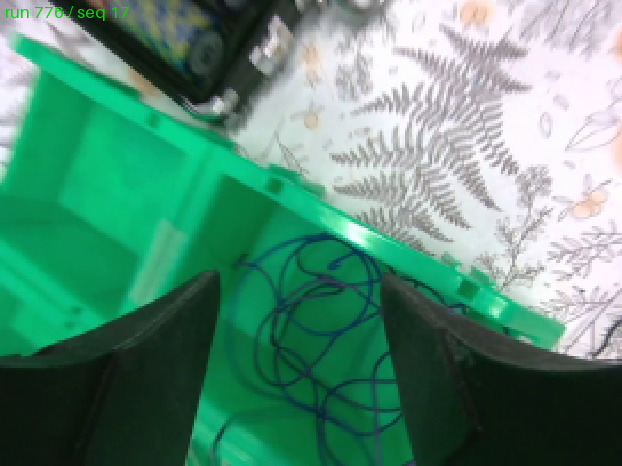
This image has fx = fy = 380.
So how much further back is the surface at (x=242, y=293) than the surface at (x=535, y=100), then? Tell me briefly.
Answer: Looks like 5.1 centimetres.
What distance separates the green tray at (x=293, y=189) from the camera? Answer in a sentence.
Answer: It's roughly 16.3 centimetres from the lens.
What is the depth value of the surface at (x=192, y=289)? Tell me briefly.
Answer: Maybe 12.0 centimetres.
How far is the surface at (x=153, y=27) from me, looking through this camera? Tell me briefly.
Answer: Somewhere near 21.9 centimetres.
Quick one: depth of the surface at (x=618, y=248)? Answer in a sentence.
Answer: The depth is 19.6 centimetres.
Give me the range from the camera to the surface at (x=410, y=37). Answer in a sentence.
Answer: It's roughly 22.1 centimetres from the lens.
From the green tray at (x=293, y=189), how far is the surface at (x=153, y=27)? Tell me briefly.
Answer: Roughly 14.3 centimetres in a straight line.
